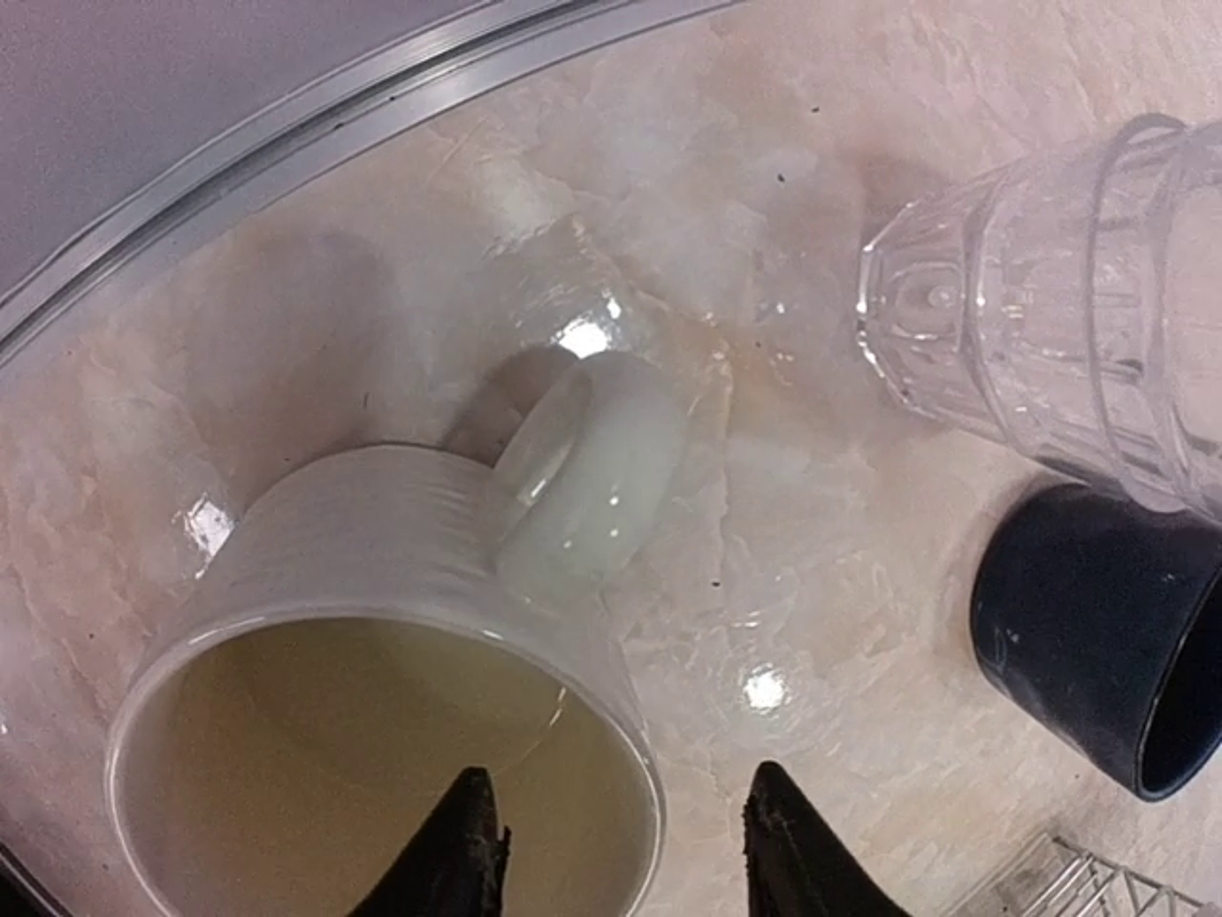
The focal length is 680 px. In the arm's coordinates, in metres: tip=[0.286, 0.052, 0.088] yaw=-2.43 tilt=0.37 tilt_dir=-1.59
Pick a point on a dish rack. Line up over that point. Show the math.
Dish rack: at (1058, 879)
Going straight down, the gripper lands at: (621, 793)
Error right in the image ~ 0.280 m
Error up in the image ~ -0.228 m
Image right, in the arm's axes = (cos(yaw), sin(yaw)) = (cos(-2.43), sin(-2.43)) = (-0.757, -0.653)
Image up, in the arm's axes = (-sin(yaw), cos(yaw)) = (0.653, -0.757)
Move = error right * image right + error up * image up = 0.280 * (-0.757, -0.653) + (-0.228) * (0.653, -0.757) = (-0.361, -0.010) m
Goal = tip + move = (0.286, 0.052) + (-0.361, -0.010) = (-0.075, 0.042) m
Length of the move = sqrt((-0.361)**2 + (-0.010)**2) = 0.361 m
Lined up before moving (within 0.02 m)? 0.361 >= 0.02, so no
